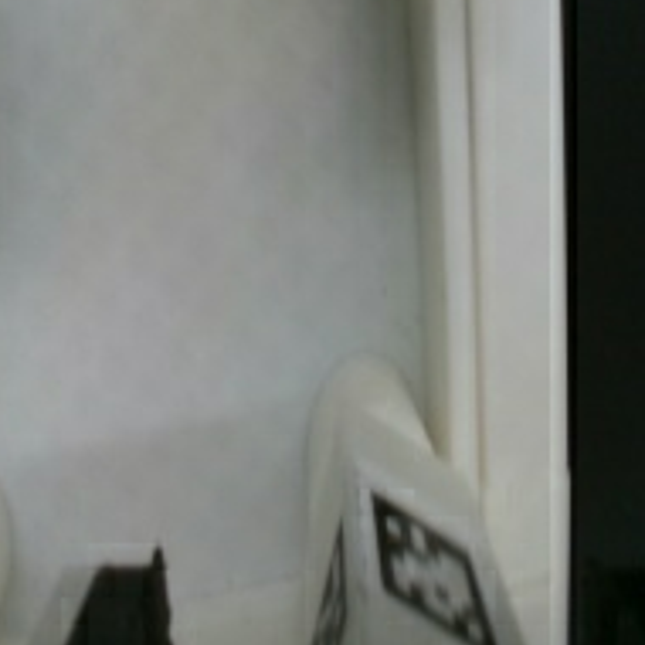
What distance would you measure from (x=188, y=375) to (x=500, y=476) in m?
0.08

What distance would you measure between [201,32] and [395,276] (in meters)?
0.06

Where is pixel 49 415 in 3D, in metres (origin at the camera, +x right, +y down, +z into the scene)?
(-0.073, 0.014, 0.147)

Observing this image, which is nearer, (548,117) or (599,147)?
(548,117)

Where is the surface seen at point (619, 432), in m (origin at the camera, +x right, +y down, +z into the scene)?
(0.091, 0.019, 0.162)

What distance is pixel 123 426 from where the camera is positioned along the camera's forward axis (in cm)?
14.9

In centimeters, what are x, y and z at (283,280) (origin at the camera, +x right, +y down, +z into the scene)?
(-1.1, -0.7, 14.7)

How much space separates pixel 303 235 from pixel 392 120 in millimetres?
30

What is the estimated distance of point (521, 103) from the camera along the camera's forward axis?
0.392 ft

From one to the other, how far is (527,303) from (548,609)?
0.05 metres

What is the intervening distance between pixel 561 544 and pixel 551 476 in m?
0.01

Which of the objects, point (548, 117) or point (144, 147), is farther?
point (144, 147)

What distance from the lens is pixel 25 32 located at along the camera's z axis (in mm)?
135

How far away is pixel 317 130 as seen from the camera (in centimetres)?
14.3

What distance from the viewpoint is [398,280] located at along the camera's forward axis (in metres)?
0.15

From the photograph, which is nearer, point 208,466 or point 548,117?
point 548,117

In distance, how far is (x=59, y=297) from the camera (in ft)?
0.47

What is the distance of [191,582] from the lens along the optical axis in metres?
0.15

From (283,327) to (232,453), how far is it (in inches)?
0.98

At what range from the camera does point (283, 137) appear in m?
0.14

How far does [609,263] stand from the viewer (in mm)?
155
